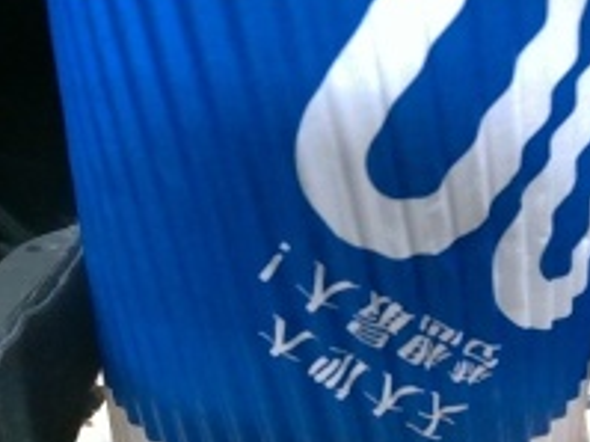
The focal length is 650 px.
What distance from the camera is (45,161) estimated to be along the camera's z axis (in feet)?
4.34

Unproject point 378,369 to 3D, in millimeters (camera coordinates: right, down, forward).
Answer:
(7, 13, 57)

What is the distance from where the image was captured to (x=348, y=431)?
60 millimetres

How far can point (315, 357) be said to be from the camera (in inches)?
2.24

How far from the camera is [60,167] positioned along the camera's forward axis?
4.356ft

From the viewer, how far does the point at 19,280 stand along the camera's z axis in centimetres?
7.7

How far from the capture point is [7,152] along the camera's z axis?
133.0 centimetres

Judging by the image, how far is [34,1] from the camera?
3.686 feet

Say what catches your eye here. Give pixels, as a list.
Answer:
- blue cup (330,215)

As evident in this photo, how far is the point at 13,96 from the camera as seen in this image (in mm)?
1245

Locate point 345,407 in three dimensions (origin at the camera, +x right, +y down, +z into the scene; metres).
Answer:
(0.005, 0.017, 0.059)
